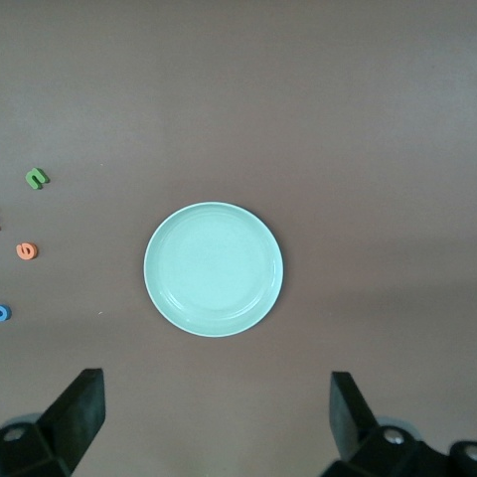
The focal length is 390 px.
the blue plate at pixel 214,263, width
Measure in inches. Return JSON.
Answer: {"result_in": 7.8}
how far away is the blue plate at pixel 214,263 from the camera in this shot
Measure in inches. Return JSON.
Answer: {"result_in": 22.2}
